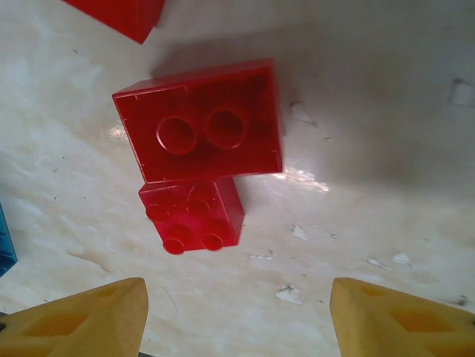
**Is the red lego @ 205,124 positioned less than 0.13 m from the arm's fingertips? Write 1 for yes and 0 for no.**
1

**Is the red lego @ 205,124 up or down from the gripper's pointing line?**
up

